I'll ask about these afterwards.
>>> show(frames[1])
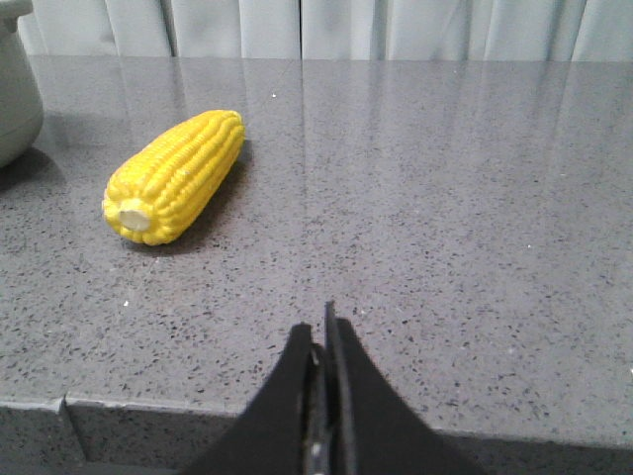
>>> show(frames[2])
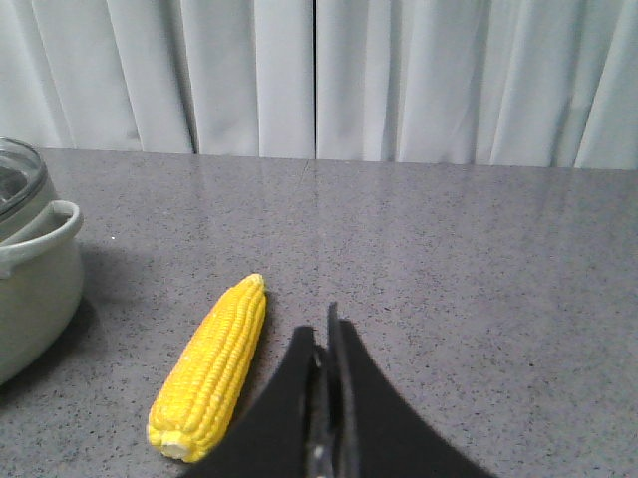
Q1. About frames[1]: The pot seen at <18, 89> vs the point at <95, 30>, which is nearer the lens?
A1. the pot seen at <18, 89>

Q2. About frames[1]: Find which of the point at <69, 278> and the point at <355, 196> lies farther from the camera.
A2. the point at <355, 196>

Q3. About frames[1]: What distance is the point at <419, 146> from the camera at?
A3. 416 millimeters

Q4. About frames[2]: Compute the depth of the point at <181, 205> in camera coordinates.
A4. 642 millimeters

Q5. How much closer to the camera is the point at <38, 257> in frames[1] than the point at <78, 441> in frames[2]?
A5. 63 millimeters

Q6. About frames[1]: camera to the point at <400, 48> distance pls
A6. 707 millimeters

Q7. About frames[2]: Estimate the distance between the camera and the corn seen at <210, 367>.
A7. 336 millimeters

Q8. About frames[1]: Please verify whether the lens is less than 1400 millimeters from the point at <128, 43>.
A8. yes

